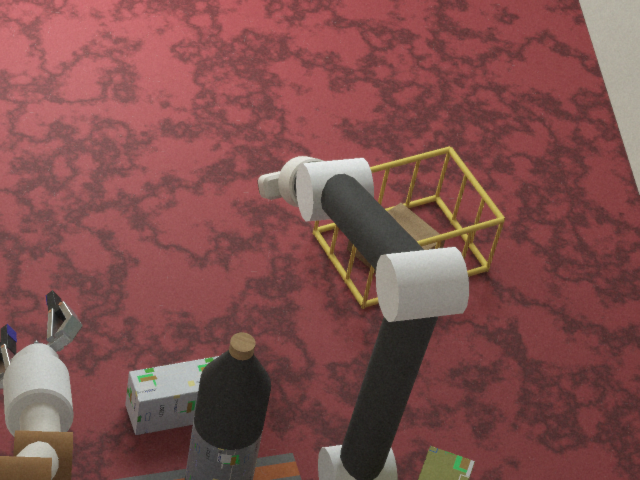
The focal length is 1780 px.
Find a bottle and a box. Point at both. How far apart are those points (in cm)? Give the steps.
Bottle: pixel (229, 415), depth ≈ 215.8 cm
Box: pixel (164, 395), depth ≈ 235.6 cm
Difference across the image ≈ 9.6 cm
Depth difference = 235.6 - 215.8 = 19.8 cm
Straight-line distance = √(difference across the image² + depth difference²) = √(9.6² + 19.8²) = 22.0 cm
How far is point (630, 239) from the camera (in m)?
2.794
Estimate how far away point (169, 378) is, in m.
2.376
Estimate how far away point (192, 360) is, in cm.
249.8
